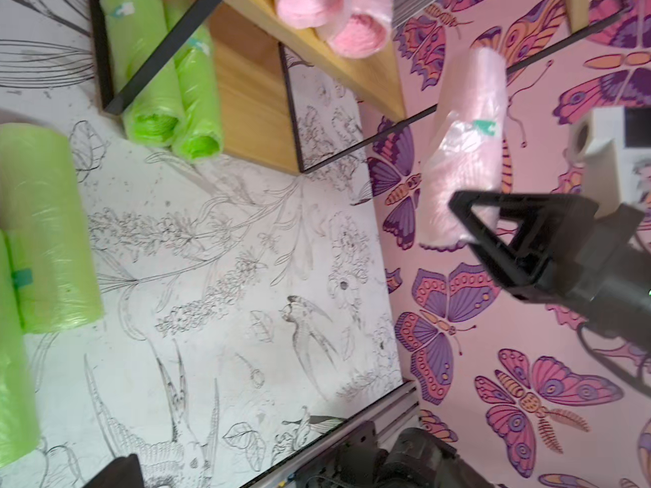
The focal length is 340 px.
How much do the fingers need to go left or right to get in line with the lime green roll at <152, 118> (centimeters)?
left: 12.9 cm
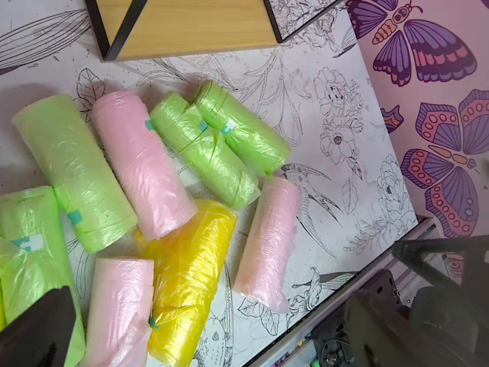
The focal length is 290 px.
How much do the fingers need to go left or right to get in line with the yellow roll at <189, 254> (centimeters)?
left: 2.3 cm
